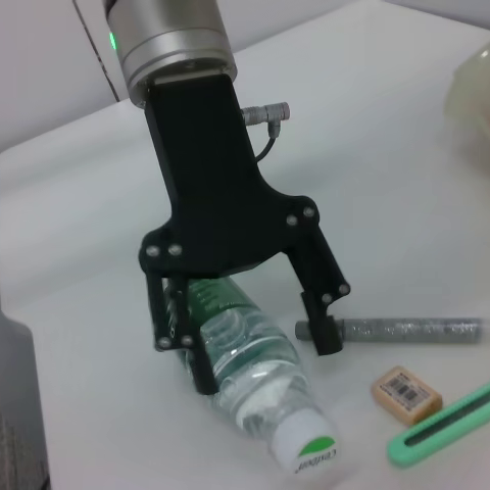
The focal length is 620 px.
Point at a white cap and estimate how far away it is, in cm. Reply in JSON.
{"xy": [303, 443], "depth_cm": 29.9}
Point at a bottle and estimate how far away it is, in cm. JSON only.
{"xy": [264, 397], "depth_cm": 32.4}
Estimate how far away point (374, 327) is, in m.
0.385
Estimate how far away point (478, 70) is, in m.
0.534
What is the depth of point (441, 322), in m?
0.372
